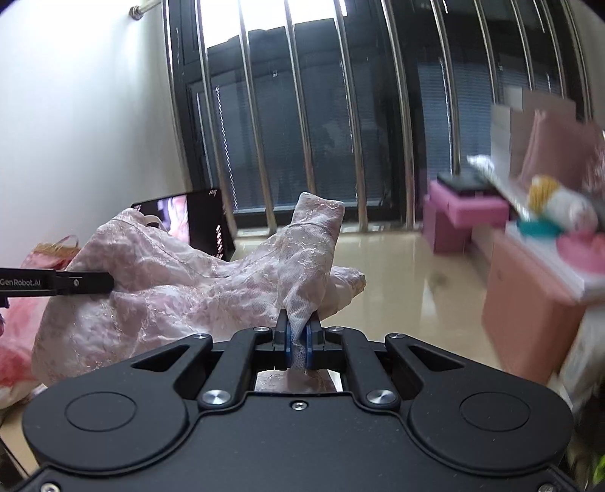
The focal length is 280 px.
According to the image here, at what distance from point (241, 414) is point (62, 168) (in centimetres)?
77.3

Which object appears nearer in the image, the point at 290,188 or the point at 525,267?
the point at 525,267

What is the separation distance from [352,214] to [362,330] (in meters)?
0.455

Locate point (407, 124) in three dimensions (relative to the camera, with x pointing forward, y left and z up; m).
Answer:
(0.633, -0.281, 0.311)

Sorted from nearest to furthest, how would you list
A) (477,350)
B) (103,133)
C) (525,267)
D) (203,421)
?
(203,421) → (525,267) → (477,350) → (103,133)

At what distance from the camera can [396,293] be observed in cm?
47.3

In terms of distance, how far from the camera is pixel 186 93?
0.790 metres

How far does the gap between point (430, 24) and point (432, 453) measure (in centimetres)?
84.2

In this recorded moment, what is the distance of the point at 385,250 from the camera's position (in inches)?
25.34

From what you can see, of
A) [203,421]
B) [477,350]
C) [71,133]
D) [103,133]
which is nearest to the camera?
[203,421]

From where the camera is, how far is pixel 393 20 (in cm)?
51.0

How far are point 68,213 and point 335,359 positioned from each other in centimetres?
75.3

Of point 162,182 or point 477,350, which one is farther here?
point 162,182

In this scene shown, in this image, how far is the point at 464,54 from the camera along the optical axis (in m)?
0.517

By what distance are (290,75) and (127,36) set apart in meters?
0.603

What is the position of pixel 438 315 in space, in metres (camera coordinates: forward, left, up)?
(0.392, -0.219, -0.109)

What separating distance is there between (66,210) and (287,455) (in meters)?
0.770

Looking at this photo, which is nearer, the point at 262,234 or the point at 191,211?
the point at 191,211

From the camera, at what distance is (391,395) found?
0.055 m

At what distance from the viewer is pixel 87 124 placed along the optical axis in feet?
1.837

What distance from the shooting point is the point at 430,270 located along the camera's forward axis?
52.7 centimetres

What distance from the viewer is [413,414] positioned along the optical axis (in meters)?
0.047

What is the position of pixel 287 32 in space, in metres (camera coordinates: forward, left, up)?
(0.581, 0.028, 0.558)
